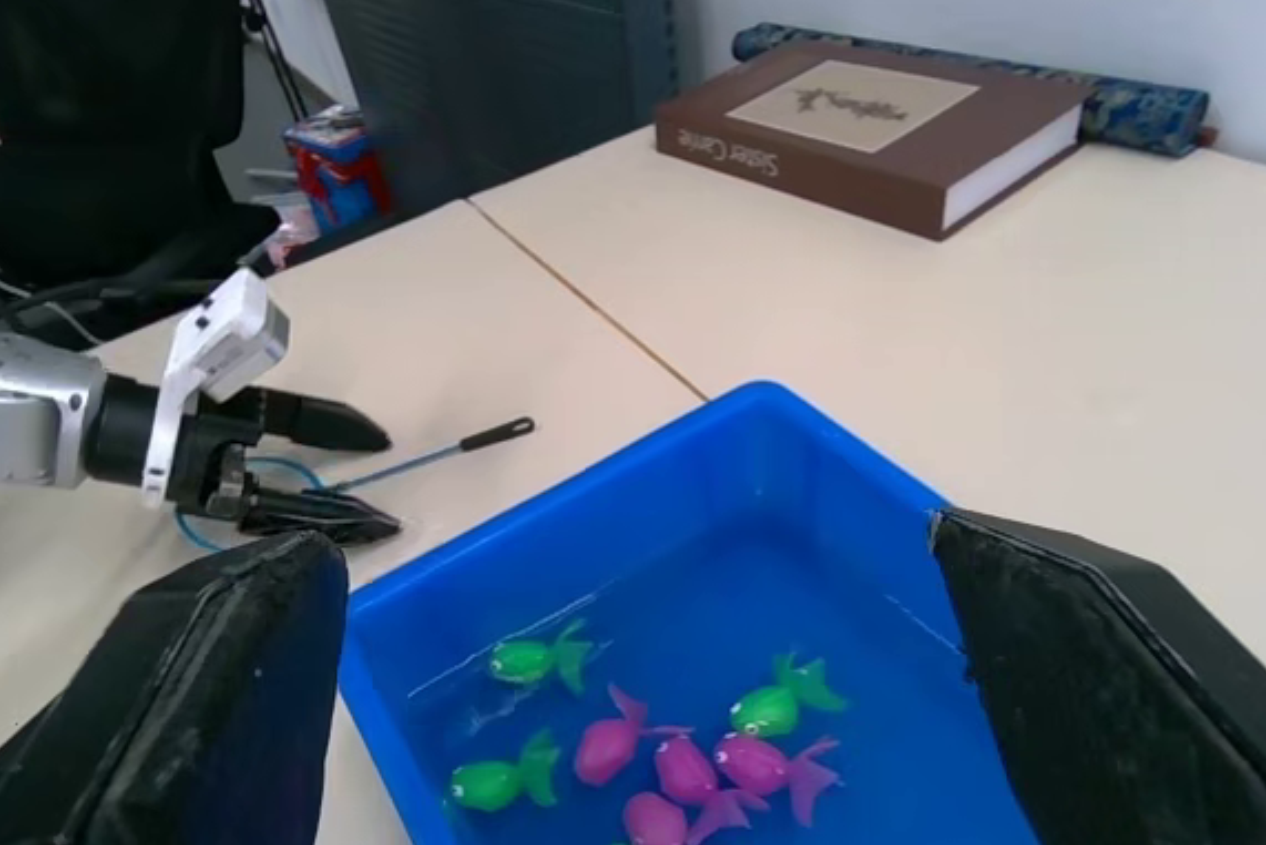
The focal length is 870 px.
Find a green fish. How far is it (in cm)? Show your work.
Position in the image: (766, 710)
Edges: (731, 717), (823, 678)
Size in the image = sqrt((823 - 731)^2 + (717 - 678)^2) = 100 px
Actual size ≈ 3.6 cm
Depth = focal length * actual size / size in the image = 870 * 3.6 / 100 = 31.3 cm
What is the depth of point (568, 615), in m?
0.340
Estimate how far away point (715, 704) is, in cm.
30.4
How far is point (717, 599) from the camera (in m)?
0.334
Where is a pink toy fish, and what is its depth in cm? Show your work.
Position in the image: (686, 775)
Edges: (687, 737), (728, 825)
Size in the image = sqrt((728 - 687)^2 + (825 - 737)^2) = 97 px
Actual size ≈ 3.1 cm
Depth = focal length * actual size / size in the image = 870 * 3.1 / 97 = 27.8 cm
